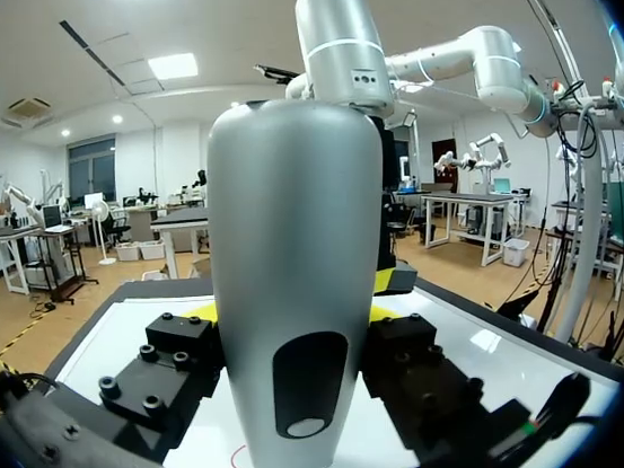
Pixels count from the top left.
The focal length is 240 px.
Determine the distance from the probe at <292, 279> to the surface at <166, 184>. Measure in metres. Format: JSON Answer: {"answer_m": 5.21}
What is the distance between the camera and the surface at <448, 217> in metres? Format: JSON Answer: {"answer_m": 3.24}
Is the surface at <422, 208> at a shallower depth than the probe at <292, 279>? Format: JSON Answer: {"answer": false}
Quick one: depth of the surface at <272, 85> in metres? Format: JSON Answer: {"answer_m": 3.25}
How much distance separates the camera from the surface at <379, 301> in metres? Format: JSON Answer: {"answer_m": 0.39}
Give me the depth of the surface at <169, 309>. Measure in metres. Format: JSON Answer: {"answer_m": 0.35}
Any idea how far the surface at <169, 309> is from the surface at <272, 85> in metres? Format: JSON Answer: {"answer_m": 3.85}
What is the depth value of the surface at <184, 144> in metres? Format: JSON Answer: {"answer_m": 4.16}
